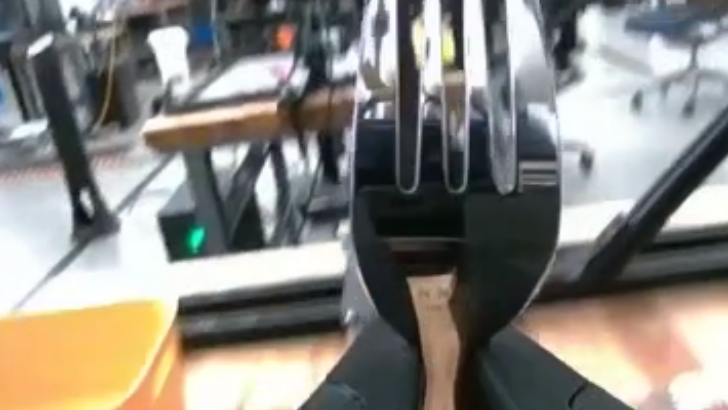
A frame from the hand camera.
Measured from the camera, the fork located at (452,46) is 0.084 metres away.
From the viewpoint of this photo, pixel (25,269) is 3.149 metres away.
Checking pixel (417,406) against pixel (275,370), the farther from the camera turns out to be pixel (275,370).
The image puts pixel (124,318) at a depth of 0.453 metres.
From the fork located at (452,46) to pixel (25,269) it is 3.474 metres.
